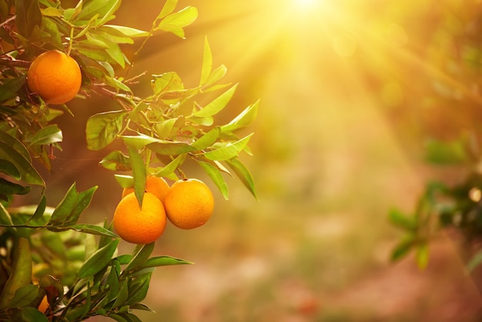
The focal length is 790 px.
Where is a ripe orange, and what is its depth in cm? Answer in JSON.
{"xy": [55, 77], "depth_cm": 107.7}
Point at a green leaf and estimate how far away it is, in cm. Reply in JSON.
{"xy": [138, 174], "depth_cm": 109.9}
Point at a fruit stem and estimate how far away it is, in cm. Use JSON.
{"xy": [70, 41], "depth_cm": 110.2}
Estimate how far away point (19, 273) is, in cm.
121.0
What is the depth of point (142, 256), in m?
1.238
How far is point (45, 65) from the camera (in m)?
1.082
